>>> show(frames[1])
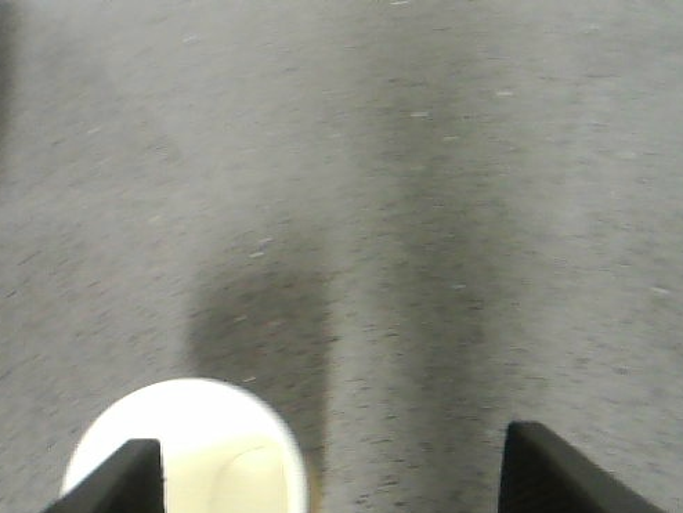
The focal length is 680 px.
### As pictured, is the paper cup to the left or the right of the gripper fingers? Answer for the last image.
Left

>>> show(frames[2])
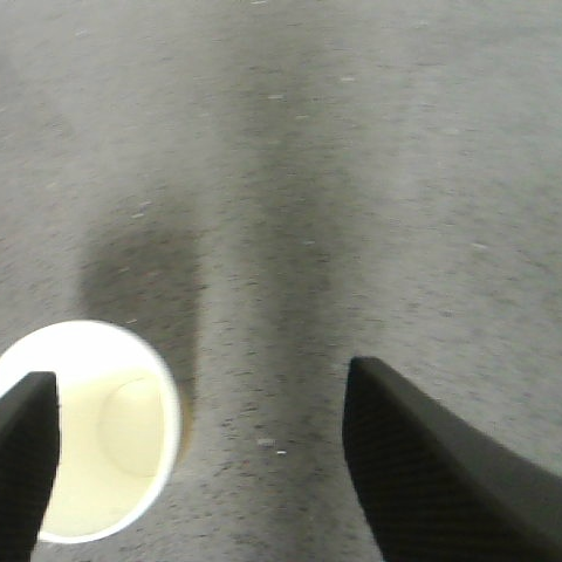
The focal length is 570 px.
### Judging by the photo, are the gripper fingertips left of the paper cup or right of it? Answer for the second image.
Right

